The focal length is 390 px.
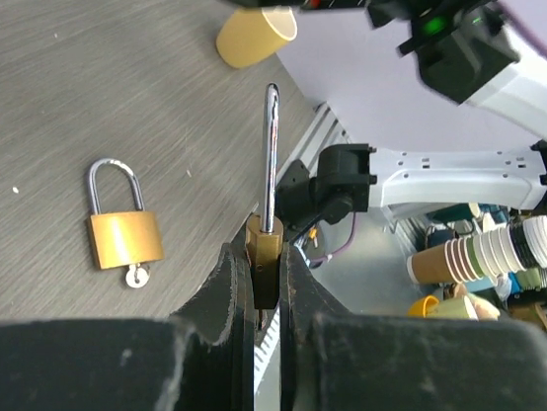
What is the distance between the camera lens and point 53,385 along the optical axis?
0.099 ft

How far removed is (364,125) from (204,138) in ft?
1.362

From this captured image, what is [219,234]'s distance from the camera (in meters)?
0.472

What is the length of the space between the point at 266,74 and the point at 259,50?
0.353 ft

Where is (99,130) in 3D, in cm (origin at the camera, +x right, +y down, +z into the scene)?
(-17.7, -7.6, 39.2)

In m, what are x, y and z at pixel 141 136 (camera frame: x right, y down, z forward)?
(-0.146, -0.076, 0.429)

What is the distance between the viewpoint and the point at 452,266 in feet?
2.504

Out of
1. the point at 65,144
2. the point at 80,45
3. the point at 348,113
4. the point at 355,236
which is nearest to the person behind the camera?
the point at 65,144

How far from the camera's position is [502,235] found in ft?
2.344

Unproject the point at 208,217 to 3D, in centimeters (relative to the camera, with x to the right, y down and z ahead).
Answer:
(-7.8, 1.5, 46.7)

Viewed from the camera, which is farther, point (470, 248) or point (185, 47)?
point (470, 248)

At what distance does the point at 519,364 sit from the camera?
0.032 metres

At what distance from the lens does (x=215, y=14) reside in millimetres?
605

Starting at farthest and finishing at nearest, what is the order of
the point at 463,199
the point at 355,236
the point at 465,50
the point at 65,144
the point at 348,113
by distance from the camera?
the point at 348,113
the point at 355,236
the point at 463,199
the point at 65,144
the point at 465,50

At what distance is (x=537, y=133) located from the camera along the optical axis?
37.2 centimetres

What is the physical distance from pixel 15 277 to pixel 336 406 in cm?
34.0

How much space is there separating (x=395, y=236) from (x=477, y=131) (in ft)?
0.871

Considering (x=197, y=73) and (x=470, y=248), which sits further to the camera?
(x=470, y=248)

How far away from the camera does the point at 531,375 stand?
31 mm

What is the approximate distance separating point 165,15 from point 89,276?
36.3 centimetres

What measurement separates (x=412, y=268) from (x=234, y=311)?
0.817 m

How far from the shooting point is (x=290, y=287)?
0.097m

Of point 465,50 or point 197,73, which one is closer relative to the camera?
point 465,50
